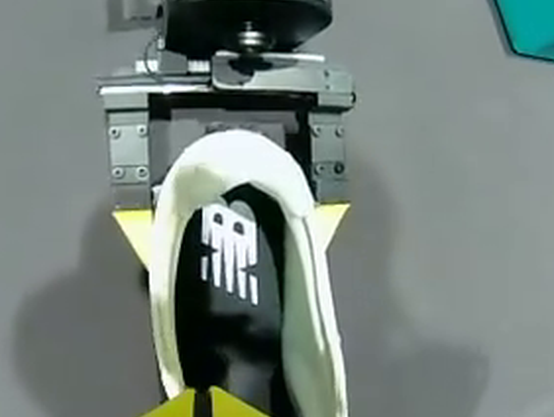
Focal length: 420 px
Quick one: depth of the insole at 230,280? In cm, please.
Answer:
20.7 centimeters
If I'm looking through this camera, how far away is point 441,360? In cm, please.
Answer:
27.5 centimeters
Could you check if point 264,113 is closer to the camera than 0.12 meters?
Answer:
no
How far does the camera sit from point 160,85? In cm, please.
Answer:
19.8 centimeters
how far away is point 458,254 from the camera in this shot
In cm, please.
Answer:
28.3 centimeters
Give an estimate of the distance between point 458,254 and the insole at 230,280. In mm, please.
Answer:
174 millimeters
